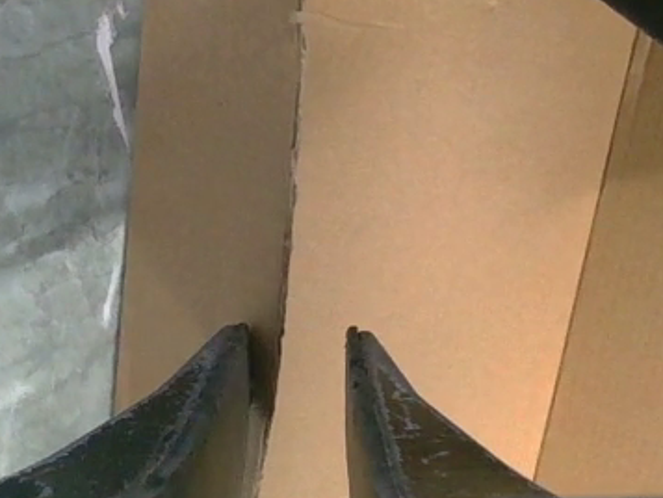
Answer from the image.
Looking at this photo, would you say pixel (652, 173) is nearer to the camera than pixel (396, 15)? Yes or no?
=> No
Say which is more distant from the camera: pixel (465, 257) or pixel (452, 493).
=> Pixel (465, 257)
how far is it pixel (396, 15) to pixel (652, 173)
=> 12.0 cm
What's the z-distance of pixel (623, 129) from the camera?
=> 28.2 cm
What's the camera depth reading for pixel (641, 179)?
=> 27.9 cm
Has pixel (407, 248) got more than 12 cm of space between it and the camera? Yes or no?
=> Yes
Quick check: how far is pixel (623, 129) from pixel (465, 257)?
=> 8.0 cm
